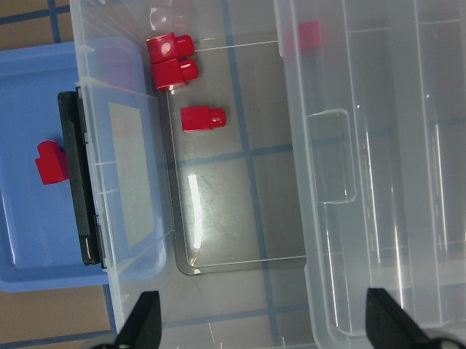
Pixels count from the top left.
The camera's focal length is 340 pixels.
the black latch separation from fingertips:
24.7 centimetres
